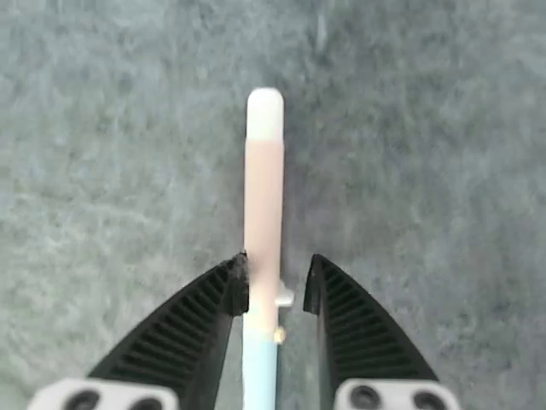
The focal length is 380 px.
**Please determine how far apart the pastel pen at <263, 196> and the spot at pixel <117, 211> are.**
~53 mm

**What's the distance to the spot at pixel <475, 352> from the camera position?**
~136 mm

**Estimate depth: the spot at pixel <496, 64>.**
~119 mm

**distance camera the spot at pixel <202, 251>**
~136 mm

